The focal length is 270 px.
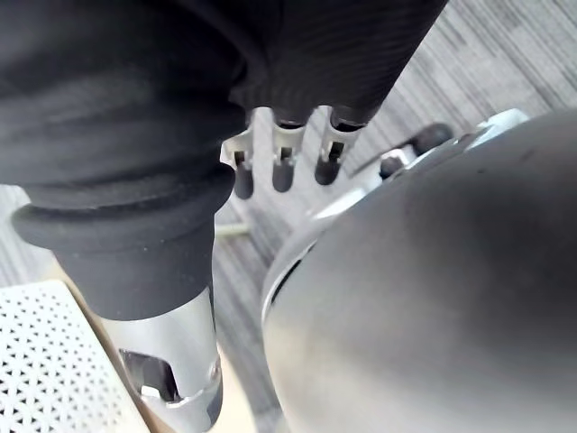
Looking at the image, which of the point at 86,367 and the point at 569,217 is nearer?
the point at 569,217

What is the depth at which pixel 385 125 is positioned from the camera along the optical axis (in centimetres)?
57.2

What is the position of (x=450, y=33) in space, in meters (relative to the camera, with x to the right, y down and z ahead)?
(0.321, -0.368, 0.509)

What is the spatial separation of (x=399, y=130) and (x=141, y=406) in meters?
0.625

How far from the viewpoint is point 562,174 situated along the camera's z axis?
0.217 ft

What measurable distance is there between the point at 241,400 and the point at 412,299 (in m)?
0.276

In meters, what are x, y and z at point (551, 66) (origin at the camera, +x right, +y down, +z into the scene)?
(0.468, -0.279, 0.454)

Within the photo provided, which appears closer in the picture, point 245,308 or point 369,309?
point 369,309

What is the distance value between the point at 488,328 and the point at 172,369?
0.246 feet

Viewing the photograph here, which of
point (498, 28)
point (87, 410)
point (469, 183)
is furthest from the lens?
point (498, 28)

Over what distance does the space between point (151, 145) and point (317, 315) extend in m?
0.080

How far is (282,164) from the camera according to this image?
163mm

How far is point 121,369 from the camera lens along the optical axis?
0.312 meters

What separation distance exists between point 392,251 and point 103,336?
0.358 metres

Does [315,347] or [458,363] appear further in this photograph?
[315,347]

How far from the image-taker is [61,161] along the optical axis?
3.6cm

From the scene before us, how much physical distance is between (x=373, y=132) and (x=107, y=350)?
59.4cm

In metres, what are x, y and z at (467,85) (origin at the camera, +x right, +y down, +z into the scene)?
(0.351, -0.268, 0.508)

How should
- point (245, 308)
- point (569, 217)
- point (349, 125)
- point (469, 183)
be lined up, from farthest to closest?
1. point (245, 308)
2. point (349, 125)
3. point (469, 183)
4. point (569, 217)

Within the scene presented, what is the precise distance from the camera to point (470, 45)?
19.65 inches

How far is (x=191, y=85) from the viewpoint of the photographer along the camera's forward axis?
3.8 centimetres

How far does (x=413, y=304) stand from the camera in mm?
74

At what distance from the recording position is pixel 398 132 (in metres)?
0.563
